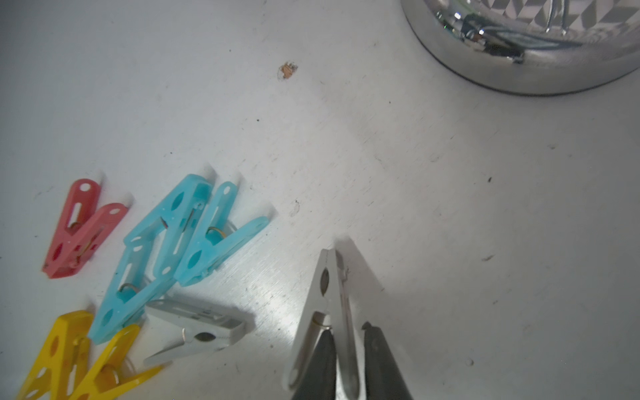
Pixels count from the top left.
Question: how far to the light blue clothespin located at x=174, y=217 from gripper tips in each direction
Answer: 9.7 centimeters left, 2.3 centimeters up, 5.2 centimeters forward

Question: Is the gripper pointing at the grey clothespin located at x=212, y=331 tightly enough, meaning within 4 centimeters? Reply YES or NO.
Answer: NO

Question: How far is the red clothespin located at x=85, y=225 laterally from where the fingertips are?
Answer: 15.7 centimeters left

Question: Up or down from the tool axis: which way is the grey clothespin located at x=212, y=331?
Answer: down

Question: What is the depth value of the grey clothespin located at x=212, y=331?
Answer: 12.0 centimeters

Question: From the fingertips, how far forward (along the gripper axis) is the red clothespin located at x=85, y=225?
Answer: 5.6 centimeters

